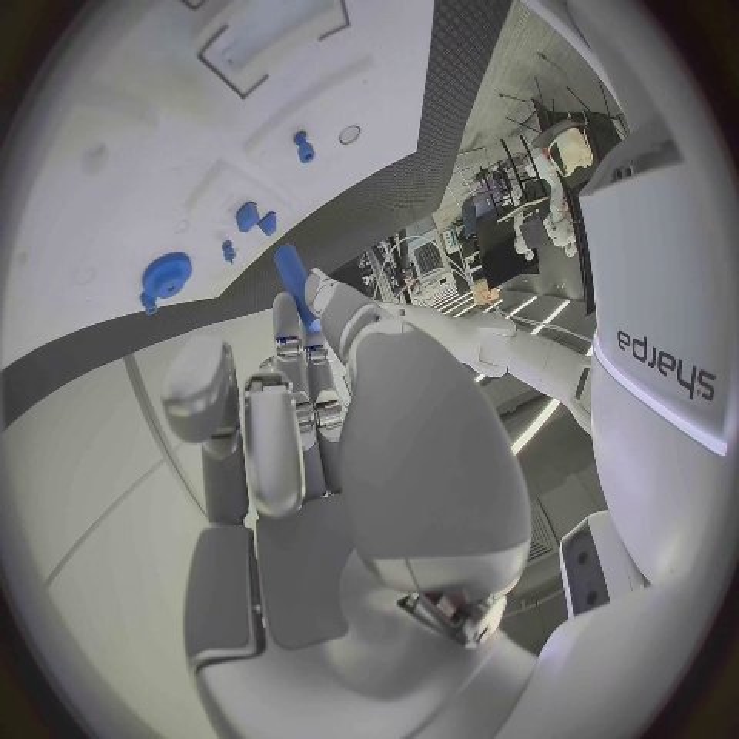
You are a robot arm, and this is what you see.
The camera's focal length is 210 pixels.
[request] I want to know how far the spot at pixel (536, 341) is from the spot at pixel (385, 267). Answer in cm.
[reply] 55.7cm.
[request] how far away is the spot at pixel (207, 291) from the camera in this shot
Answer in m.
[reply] 0.284m.
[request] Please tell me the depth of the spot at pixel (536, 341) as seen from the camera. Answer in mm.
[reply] 337mm.
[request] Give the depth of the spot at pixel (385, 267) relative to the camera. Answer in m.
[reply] 0.745m.
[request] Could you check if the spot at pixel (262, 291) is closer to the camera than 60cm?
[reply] Yes.
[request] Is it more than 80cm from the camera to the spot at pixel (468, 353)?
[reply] No.
